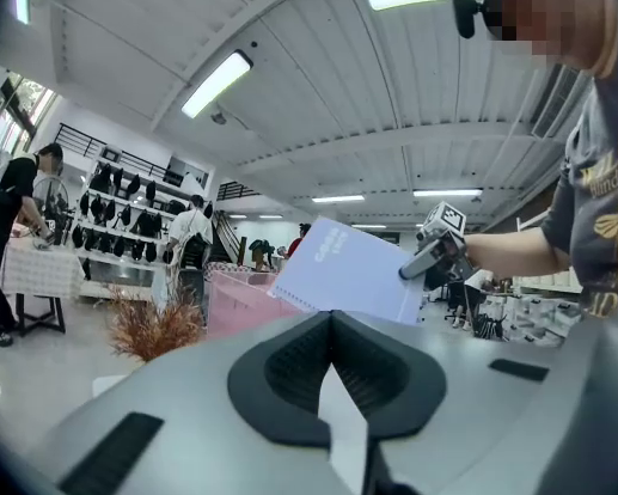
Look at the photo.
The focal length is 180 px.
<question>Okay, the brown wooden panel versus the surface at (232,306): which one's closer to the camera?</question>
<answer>not in this picture</answer>
